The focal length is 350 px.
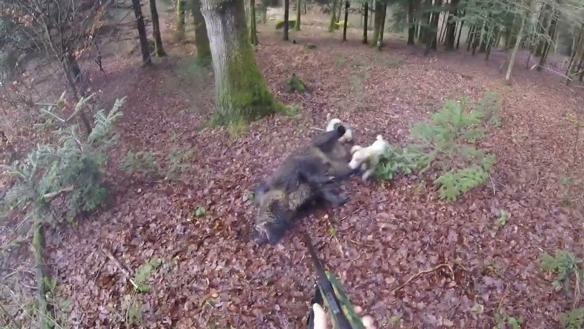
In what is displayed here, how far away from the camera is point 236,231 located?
16.4 feet

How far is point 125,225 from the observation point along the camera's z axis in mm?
5324

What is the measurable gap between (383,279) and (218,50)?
536 cm

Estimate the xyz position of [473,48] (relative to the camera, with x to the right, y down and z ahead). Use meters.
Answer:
(7.91, -5.05, 15.06)

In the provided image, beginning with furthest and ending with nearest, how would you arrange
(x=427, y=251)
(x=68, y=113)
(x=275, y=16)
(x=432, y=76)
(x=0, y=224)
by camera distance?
1. (x=275, y=16)
2. (x=432, y=76)
3. (x=68, y=113)
4. (x=0, y=224)
5. (x=427, y=251)

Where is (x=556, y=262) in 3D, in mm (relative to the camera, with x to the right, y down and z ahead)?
(3222, 1196, 4211)

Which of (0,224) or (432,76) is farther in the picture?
(432,76)

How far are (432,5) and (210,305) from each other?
13.8 m

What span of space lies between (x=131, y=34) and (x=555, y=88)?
15.7 metres

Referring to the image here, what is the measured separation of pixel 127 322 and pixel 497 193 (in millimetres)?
5552

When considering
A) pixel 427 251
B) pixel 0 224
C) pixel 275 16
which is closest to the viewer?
pixel 427 251

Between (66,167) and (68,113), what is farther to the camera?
(68,113)

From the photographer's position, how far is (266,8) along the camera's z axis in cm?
1652

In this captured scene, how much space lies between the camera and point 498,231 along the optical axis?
480 centimetres

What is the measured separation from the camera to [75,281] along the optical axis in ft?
16.0

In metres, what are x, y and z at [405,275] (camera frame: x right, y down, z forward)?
(1.40, 1.37, 4.29)

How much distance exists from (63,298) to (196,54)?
999cm

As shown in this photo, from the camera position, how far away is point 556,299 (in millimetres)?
4039

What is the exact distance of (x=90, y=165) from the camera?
18.0 feet

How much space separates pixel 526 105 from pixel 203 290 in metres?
9.65

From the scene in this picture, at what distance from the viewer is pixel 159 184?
595 centimetres

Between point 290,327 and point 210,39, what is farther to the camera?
point 210,39

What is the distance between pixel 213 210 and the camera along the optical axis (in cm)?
534
